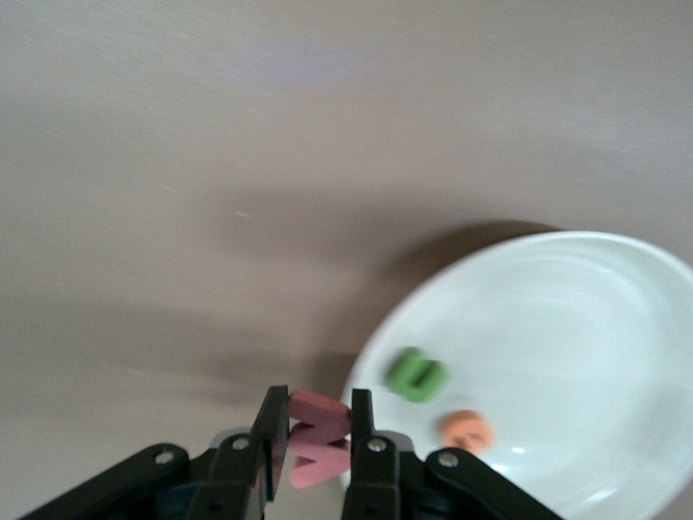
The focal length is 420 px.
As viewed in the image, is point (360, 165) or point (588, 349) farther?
point (588, 349)

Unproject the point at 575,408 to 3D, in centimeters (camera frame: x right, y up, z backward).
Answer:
(12.6, -8.2, -23.1)

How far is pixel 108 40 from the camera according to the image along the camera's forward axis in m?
0.161

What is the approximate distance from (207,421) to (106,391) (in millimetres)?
51

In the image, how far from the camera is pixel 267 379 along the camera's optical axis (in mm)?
210

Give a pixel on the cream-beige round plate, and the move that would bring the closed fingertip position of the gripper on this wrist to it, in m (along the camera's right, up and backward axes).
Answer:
[563,359], offset (0.124, 0.008, -0.057)

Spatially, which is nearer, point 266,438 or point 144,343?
point 266,438

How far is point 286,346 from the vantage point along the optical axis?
0.206 meters

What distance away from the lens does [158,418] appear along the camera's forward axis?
210 millimetres

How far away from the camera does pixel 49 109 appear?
166mm

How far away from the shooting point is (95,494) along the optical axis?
0.096 meters

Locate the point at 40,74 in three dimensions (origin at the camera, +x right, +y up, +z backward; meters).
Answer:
(-0.120, 0.073, -0.162)

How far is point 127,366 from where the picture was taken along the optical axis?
7.90 inches

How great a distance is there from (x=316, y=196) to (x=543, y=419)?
6.88 inches

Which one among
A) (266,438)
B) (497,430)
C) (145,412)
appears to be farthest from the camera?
(497,430)

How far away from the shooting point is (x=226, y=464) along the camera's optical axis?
0.109 m

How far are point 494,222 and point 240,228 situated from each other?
118 millimetres

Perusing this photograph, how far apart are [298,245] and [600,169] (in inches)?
5.79
